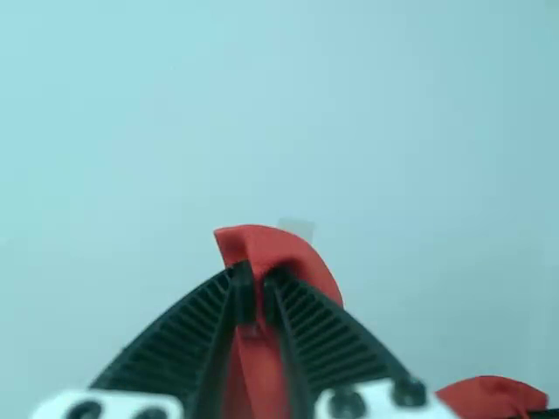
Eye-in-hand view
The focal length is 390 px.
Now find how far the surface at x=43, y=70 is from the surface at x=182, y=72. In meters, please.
0.158
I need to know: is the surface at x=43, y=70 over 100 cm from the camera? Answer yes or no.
no
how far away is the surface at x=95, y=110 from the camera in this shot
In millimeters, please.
470
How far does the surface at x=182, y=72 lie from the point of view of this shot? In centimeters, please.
48.4
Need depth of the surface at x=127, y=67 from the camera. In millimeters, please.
474
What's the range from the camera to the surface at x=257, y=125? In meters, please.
0.500
